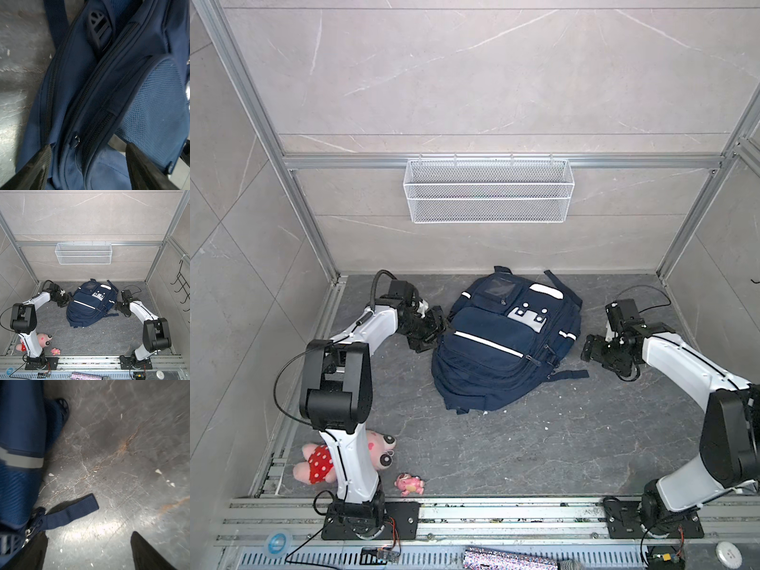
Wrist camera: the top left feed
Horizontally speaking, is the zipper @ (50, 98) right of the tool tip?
No
